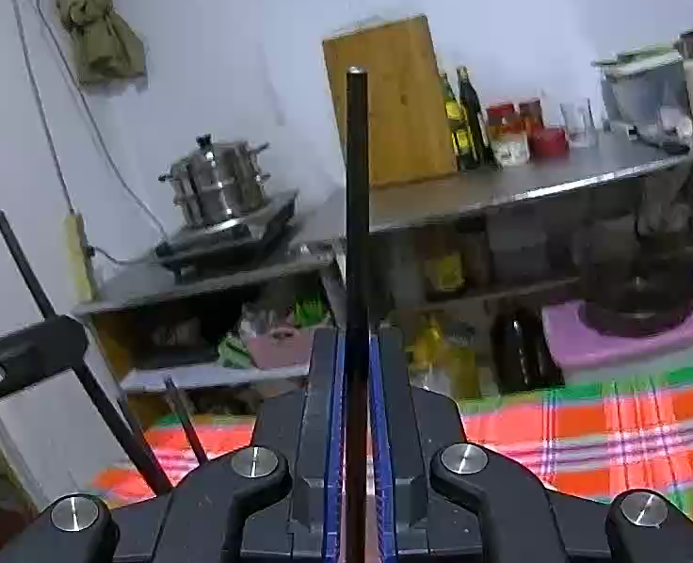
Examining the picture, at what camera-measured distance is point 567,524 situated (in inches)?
2.80

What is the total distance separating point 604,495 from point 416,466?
375 mm

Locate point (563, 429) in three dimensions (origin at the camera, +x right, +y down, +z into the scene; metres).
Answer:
(0.190, 0.136, 0.480)

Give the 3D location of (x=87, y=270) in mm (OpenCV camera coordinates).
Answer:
(-698, -13, 1458)

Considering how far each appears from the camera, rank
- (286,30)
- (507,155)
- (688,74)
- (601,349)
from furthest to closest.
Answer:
(286,30)
(507,155)
(601,349)
(688,74)

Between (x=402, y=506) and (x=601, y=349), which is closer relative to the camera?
(x=402, y=506)

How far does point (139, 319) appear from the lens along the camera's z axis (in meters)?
1.59

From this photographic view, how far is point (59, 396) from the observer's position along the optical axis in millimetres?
1362

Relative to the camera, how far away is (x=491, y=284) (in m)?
1.56

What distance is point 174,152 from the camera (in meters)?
1.76

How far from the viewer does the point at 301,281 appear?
138.0 centimetres

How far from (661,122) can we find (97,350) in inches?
62.21

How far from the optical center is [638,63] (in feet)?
3.85

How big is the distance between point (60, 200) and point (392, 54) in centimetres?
98.9

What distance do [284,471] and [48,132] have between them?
5.269 ft

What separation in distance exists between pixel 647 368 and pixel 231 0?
1.50 m

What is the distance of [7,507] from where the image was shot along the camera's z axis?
1.69 metres

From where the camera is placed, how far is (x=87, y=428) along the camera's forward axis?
1.43 metres

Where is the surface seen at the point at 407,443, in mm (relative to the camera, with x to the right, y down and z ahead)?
(9, 26, 89)

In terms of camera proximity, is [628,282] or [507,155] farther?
[507,155]

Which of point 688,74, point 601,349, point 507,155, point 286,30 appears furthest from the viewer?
point 286,30

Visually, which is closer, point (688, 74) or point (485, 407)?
point (485, 407)

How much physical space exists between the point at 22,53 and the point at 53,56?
0.413 ft
